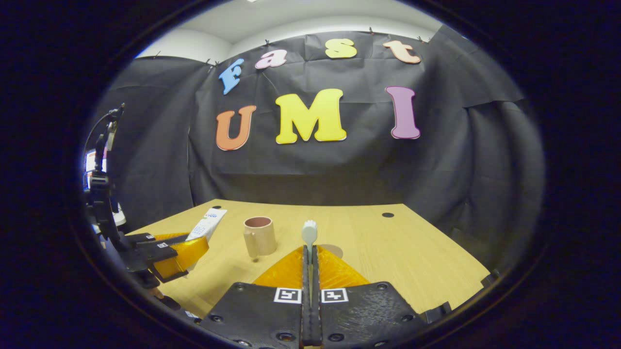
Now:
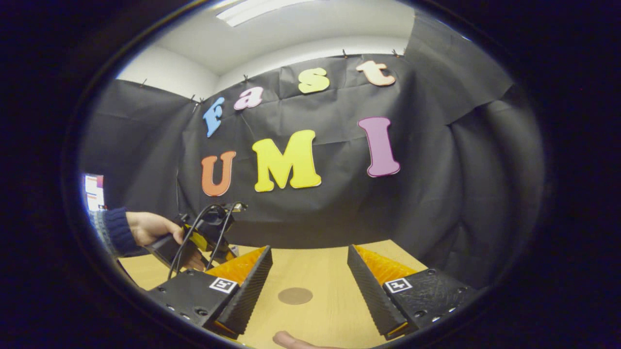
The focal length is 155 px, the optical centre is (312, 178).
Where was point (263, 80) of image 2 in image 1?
[286, 44]
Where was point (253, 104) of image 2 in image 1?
[276, 64]
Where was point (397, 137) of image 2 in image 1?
[419, 109]
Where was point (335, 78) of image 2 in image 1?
[362, 49]
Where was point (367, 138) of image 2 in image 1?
[392, 103]
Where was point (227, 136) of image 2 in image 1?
[246, 92]
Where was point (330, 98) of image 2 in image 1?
[357, 65]
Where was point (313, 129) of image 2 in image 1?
[340, 88]
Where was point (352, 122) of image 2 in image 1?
[379, 88]
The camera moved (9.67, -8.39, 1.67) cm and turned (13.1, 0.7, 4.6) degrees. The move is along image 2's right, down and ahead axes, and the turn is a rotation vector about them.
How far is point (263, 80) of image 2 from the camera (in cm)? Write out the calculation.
Match in image 1: (286, 44)
Lens distortion: too large to triangulate
Depth by eye ~ 92.4 cm
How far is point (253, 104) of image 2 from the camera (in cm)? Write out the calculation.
Match in image 1: (276, 64)
Lens distortion: too large to triangulate
Depth by eye ~ 90.3 cm
